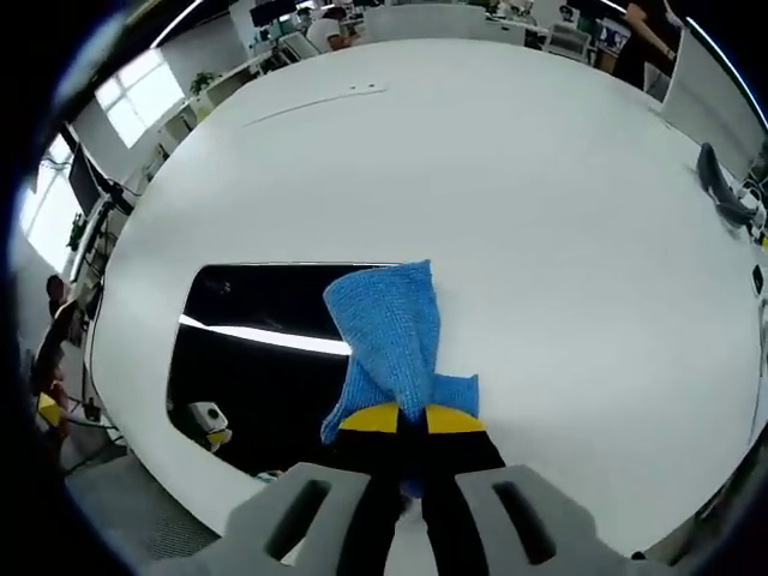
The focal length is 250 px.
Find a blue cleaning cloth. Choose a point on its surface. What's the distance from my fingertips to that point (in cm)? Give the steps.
Where the fingertips would meet: at (418, 395), depth ≈ 12.8 cm
Blue cleaning cloth: at (382, 309), depth ≈ 11.2 cm
Forward = object depth - fingertip depth = 11.2 - 12.8 = -1.6 cm
Right of the fingertips ≈ -1.8 cm
Down from the fingertips ≈ -4.8 cm
Total distance = sqrt(forward^2 + right^2 + down^2) = sqrt((-1.6)^2 + (-1.8)^2 + (-4.8)^2) = 5.4 cm
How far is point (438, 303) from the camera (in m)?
0.15
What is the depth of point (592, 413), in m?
0.11
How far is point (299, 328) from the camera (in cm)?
15.4
